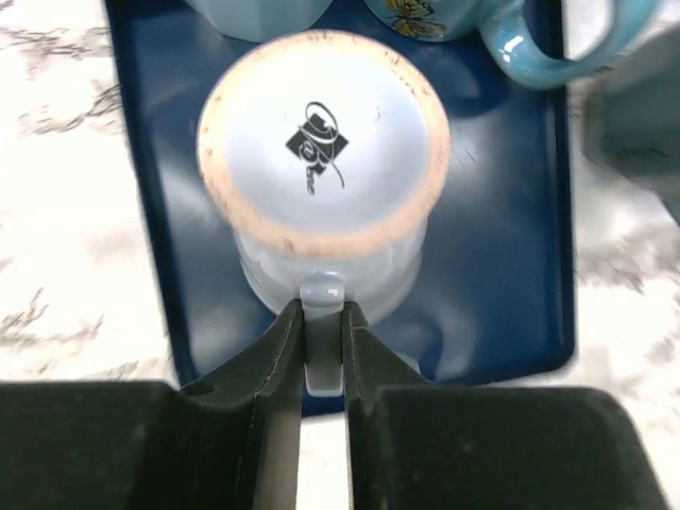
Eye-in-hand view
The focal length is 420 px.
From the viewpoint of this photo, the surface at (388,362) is 9.0cm away.
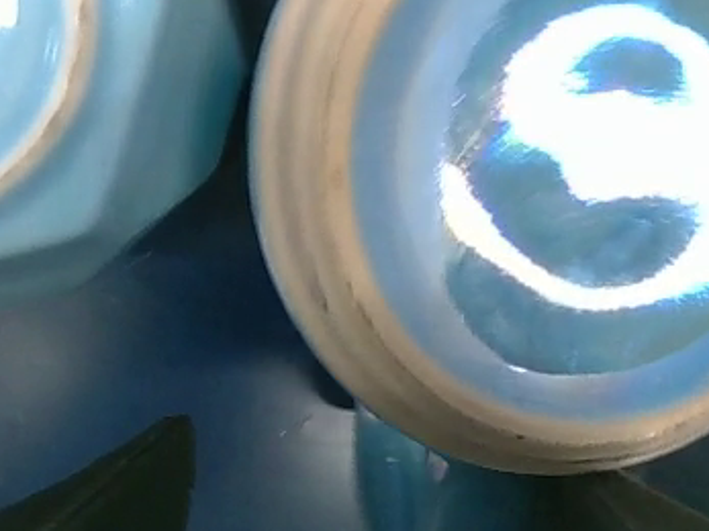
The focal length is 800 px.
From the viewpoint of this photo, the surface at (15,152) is 8.8cm away.
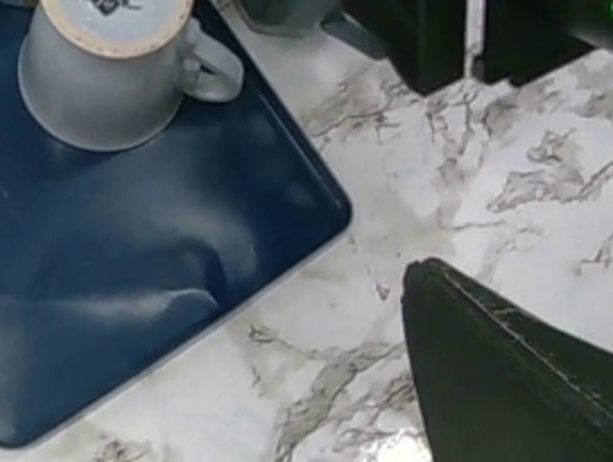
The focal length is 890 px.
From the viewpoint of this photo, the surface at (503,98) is 52.1cm away.
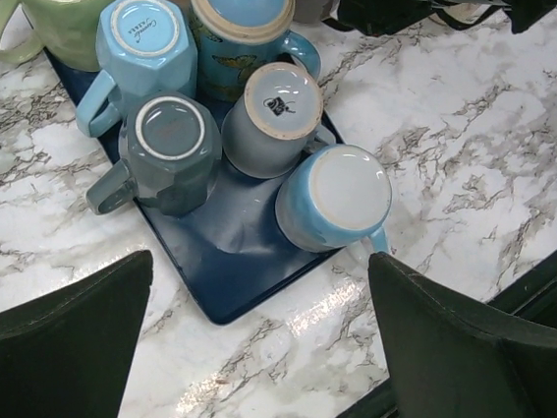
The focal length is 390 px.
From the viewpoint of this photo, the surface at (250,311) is 37.3cm away.
